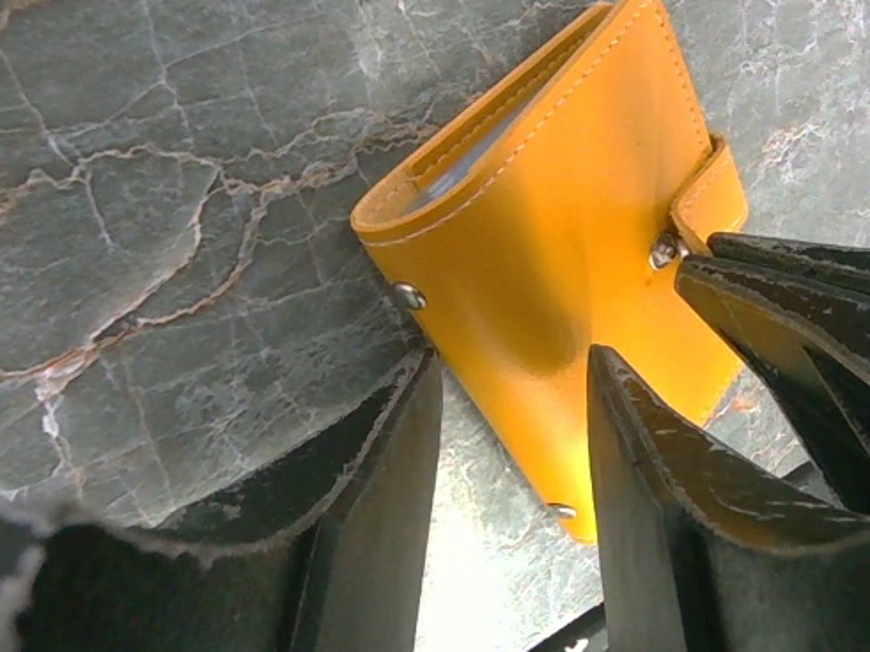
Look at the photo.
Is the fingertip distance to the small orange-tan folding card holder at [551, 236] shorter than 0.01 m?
no

